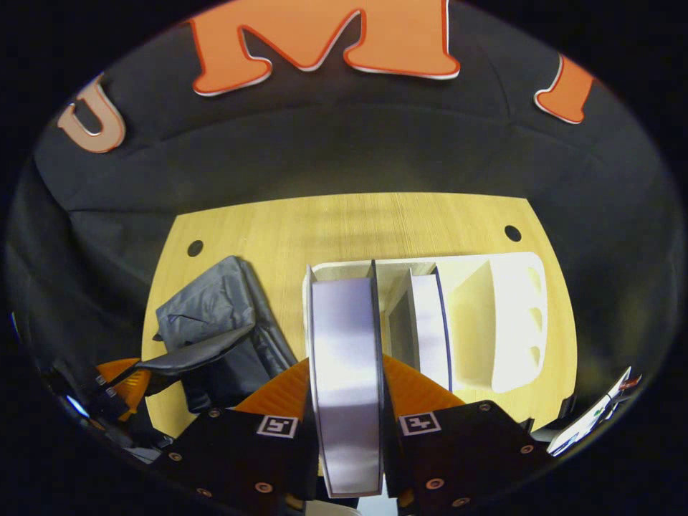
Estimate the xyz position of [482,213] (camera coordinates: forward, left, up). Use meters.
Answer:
(0.519, -0.366, 0.134)

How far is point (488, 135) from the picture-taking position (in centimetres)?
34.1

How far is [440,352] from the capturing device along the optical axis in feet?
0.617

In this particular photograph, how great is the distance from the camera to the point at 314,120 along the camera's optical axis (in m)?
0.342

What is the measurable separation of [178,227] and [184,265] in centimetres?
16.9

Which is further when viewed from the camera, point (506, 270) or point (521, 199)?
point (521, 199)

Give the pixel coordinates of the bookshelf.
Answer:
(500, 315)

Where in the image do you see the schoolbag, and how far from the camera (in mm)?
[213,323], 370 mm

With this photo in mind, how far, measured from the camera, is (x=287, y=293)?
454 mm

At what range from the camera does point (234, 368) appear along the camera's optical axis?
1.135 feet

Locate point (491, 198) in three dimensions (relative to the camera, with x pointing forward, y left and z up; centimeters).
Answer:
(54.7, -42.6, 19.6)

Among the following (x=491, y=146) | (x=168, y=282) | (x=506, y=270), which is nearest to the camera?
(x=506, y=270)

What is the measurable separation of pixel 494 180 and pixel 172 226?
37.48 inches

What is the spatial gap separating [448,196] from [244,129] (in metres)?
0.520

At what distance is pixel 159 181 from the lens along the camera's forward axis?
0.399 m

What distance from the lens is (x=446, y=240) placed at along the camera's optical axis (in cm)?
48.4

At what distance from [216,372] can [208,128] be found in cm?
53.2

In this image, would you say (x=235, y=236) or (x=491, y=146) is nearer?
(x=491, y=146)

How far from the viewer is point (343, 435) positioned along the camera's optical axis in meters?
0.080
